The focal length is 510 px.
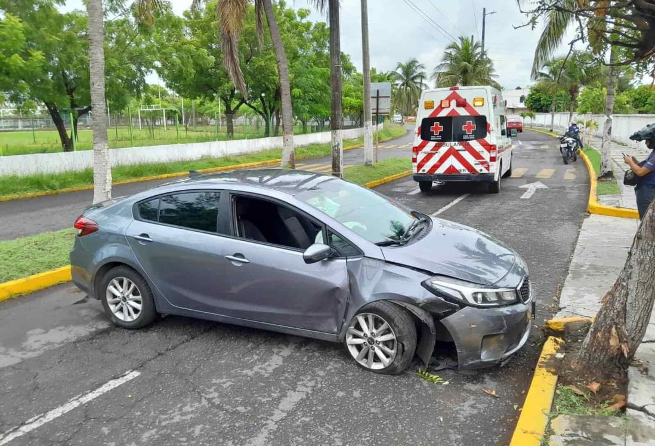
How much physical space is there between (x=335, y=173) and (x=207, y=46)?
644 inches

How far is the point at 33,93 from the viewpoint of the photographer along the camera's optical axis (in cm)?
1669

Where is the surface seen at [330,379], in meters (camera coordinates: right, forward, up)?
(0.03, 3.90, -1.20)

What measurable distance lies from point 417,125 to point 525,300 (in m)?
8.86

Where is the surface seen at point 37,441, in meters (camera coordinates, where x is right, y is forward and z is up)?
(-1.83, 3.22, -1.38)

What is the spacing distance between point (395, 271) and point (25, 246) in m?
5.85

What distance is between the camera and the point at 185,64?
20969 millimetres

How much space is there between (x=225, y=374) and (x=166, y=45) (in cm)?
1877

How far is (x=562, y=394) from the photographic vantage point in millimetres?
3498

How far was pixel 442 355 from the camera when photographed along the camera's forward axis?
4164 mm

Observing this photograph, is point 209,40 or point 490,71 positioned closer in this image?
point 209,40

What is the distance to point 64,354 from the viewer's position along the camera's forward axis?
174 inches

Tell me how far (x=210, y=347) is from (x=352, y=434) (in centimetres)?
173

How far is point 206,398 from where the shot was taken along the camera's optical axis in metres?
3.68

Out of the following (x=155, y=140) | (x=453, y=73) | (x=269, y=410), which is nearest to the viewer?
(x=269, y=410)

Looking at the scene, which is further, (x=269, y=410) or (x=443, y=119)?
(x=443, y=119)

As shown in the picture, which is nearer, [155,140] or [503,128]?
[503,128]

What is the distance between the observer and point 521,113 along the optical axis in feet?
226

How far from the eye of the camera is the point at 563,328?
14.7 feet

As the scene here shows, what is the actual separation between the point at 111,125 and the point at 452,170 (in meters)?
17.3

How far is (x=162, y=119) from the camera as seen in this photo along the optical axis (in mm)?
26828

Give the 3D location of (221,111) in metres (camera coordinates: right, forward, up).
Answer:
(-6.50, 31.33, 6.85)

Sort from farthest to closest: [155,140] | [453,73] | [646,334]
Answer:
[453,73]
[155,140]
[646,334]
